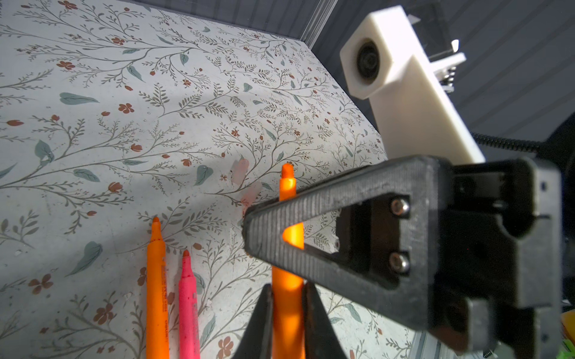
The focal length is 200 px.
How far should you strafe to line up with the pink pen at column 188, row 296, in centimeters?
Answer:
9.1 centimeters left
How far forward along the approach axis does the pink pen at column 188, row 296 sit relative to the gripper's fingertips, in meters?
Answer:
0.057 meters
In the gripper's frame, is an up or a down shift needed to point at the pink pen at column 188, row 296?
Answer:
down
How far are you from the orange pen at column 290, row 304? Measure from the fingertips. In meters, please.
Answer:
0.014 meters
